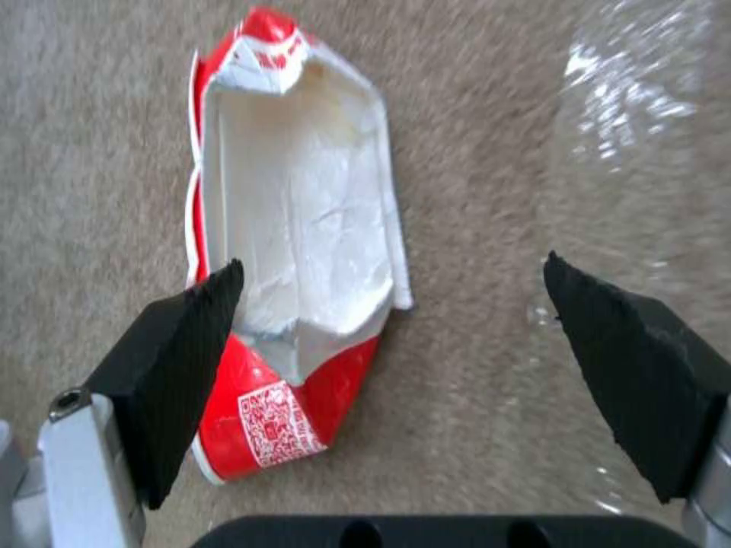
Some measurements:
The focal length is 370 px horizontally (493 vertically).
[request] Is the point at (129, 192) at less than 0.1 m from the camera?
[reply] No.
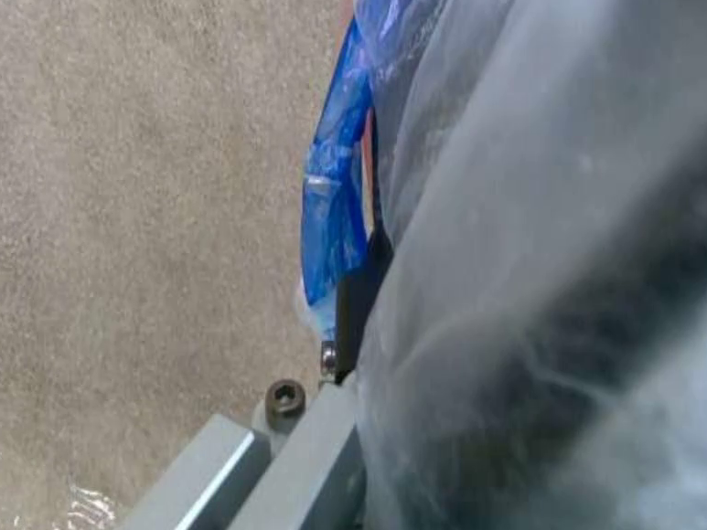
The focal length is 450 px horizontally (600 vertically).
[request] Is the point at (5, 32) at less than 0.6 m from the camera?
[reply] Yes.
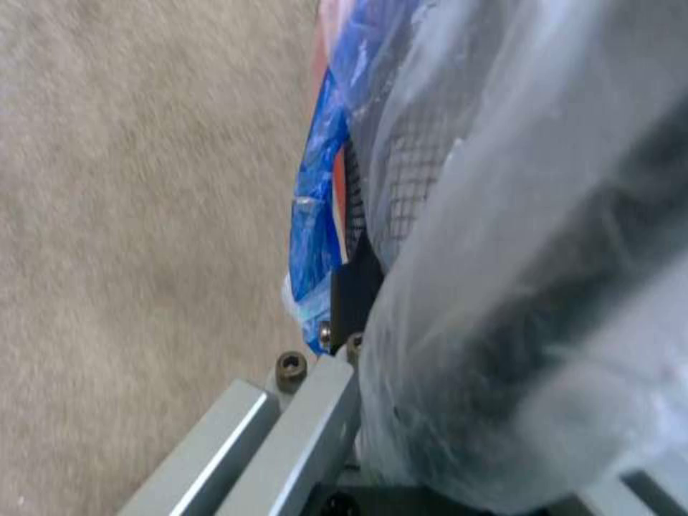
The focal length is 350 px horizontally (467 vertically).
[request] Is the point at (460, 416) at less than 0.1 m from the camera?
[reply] Yes.
